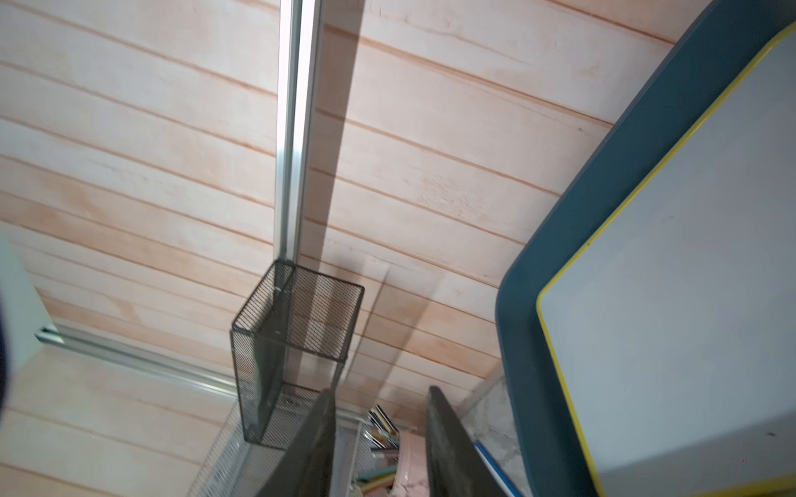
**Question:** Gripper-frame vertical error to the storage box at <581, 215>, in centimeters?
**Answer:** It's 2.2 cm down.

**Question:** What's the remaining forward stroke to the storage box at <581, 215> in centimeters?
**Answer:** Around 22.9 cm forward.

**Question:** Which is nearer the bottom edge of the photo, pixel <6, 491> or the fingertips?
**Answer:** Pixel <6, 491> is nearer the bottom of the photo than the fingertips.

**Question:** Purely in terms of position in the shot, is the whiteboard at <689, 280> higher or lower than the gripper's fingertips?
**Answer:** The whiteboard at <689, 280> is higher in the shot.

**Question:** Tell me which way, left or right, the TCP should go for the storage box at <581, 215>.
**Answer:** right

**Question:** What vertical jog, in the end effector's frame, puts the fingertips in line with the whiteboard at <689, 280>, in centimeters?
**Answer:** The gripper should go 3.4 cm down.

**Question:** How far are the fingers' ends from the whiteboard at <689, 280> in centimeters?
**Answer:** The gap is 27.4 cm.

